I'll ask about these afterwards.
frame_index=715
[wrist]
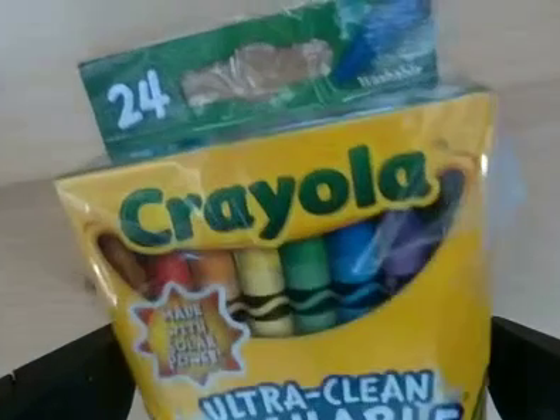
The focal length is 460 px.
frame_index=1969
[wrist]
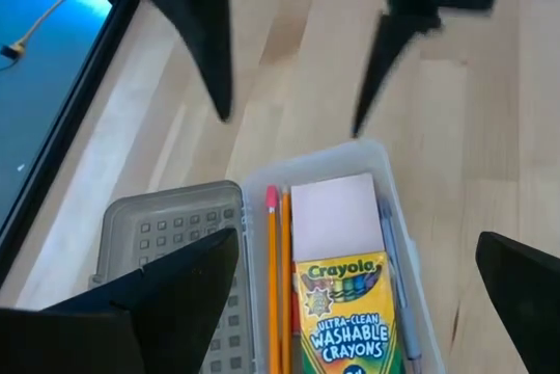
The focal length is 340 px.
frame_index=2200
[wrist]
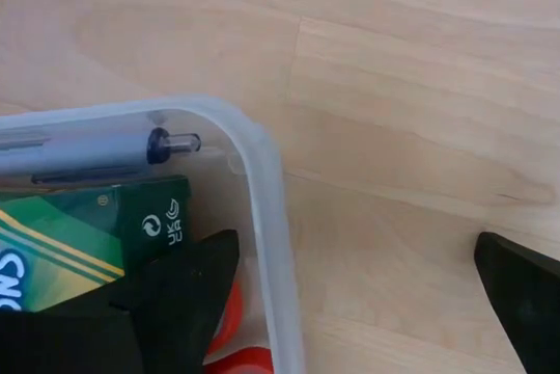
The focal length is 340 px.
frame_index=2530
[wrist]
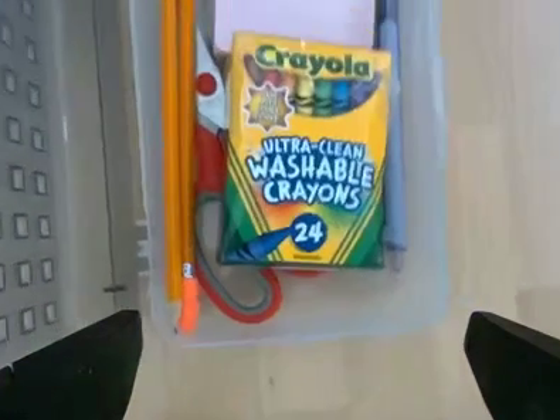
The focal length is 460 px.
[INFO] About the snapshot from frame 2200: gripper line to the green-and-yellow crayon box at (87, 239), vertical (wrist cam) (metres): 0.024 up
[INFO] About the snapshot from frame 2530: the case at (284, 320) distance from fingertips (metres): 0.130
